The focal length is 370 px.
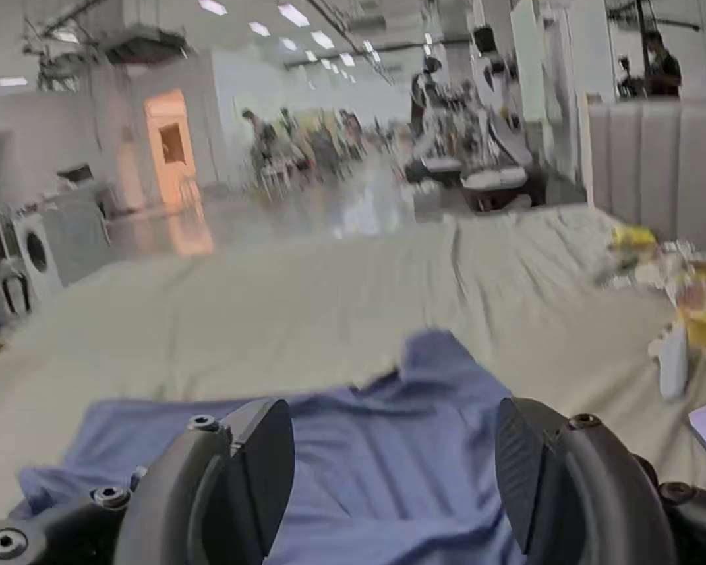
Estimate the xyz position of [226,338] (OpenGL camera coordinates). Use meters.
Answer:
(-0.248, -0.112, -0.708)

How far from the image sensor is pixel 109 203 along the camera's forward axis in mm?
6597

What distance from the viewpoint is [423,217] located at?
3.261 meters

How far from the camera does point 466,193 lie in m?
2.985

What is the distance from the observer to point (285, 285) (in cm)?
91.5

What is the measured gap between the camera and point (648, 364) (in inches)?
16.08

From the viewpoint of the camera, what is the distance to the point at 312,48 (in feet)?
21.945

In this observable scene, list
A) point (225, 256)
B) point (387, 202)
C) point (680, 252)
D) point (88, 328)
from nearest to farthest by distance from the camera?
point (680, 252), point (88, 328), point (225, 256), point (387, 202)

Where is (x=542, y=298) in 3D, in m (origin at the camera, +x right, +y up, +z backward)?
(0.347, -0.036, -0.632)

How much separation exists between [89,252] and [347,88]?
6.133 meters

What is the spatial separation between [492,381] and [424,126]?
4.033 meters

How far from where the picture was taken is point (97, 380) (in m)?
0.612

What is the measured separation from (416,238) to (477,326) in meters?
0.524

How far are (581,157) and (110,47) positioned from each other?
7.777 m

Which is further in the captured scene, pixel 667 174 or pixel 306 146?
pixel 306 146

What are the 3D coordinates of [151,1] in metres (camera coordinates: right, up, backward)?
(-4.294, 5.431, -5.422)

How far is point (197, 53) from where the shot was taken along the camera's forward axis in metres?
6.219

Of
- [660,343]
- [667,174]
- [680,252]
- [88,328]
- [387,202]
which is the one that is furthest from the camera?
[387,202]

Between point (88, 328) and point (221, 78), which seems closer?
point (88, 328)

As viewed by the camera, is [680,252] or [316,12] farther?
[316,12]

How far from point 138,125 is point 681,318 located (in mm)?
8752

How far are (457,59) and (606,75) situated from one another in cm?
546.0

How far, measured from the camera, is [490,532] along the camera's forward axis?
278 millimetres
